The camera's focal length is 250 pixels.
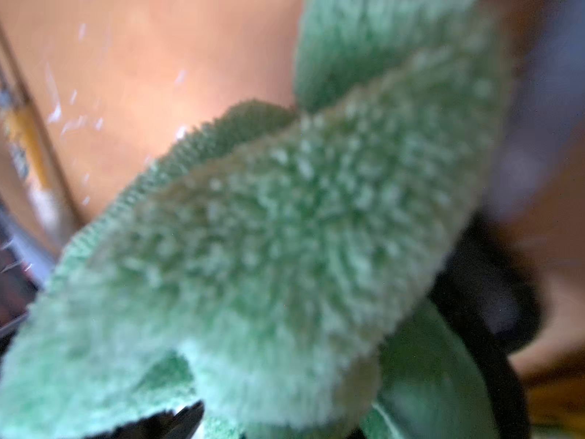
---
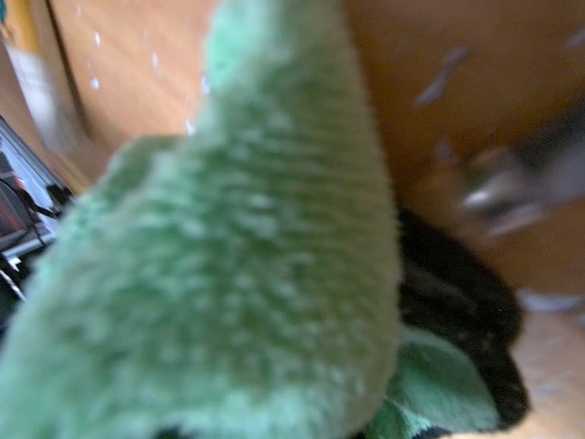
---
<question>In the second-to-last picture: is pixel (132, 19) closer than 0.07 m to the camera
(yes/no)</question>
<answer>No.</answer>
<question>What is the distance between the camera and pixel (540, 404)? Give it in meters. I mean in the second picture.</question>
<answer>0.074 m.</answer>
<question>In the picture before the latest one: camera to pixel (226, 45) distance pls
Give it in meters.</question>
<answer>0.090 m.</answer>
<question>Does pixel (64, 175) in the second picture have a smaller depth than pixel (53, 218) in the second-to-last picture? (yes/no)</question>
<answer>No.</answer>
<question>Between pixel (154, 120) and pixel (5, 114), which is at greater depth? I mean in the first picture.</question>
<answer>Pixel (5, 114).</answer>
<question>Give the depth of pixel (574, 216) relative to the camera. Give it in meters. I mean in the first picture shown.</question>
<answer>0.061 m.</answer>
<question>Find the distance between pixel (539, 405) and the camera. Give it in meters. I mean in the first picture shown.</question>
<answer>0.083 m.</answer>
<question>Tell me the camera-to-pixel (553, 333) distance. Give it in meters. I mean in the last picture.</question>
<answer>0.064 m.</answer>
